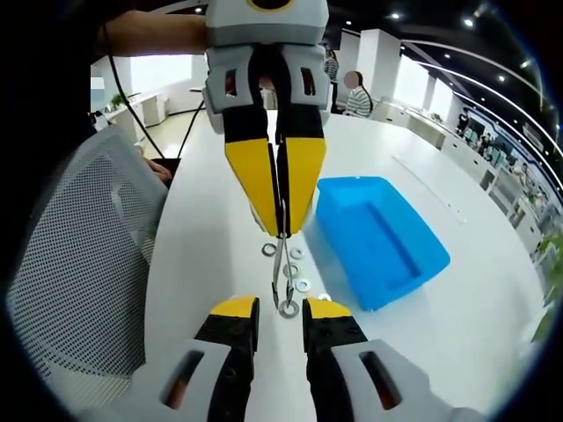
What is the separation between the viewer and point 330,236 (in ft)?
0.73

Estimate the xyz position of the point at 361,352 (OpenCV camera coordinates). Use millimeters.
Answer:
(30, 51, 51)

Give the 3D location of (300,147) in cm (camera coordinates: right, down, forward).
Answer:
(0.9, -3.3, 8.5)

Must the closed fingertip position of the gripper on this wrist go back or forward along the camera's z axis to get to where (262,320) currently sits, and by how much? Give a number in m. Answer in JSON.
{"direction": "forward", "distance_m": 0.028}

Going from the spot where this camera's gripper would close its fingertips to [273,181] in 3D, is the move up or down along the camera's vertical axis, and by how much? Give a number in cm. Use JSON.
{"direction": "up", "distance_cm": 7.7}

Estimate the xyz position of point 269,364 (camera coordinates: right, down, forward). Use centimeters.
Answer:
(-1.1, 12.9, 12.2)

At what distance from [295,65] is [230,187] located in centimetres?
23.0

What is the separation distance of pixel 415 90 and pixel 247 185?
5824mm

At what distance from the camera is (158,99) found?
8.677ft

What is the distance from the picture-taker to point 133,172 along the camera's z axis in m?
0.22

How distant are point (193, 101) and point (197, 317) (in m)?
4.64

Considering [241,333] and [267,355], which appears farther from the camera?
[267,355]

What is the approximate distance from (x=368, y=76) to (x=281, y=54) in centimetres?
434.9

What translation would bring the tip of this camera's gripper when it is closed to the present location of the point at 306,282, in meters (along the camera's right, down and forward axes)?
(0.021, 0.009, 0.060)

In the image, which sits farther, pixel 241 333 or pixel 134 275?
pixel 134 275

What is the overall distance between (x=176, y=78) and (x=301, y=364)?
480.2 centimetres

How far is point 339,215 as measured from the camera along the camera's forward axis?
193mm

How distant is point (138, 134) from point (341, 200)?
3.58 meters

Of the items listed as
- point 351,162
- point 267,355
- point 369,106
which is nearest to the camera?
point 267,355

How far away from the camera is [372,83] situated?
114.48 inches

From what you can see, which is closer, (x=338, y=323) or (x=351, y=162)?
(x=338, y=323)

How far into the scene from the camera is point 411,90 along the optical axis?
317.6 cm

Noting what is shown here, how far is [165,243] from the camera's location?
0.20 meters

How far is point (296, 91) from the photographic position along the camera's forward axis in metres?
0.09

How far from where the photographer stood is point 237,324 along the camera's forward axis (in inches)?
2.83

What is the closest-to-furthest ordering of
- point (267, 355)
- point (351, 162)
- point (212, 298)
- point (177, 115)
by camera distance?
point (267, 355), point (212, 298), point (351, 162), point (177, 115)

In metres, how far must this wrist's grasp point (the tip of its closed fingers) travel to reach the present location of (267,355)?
0.06
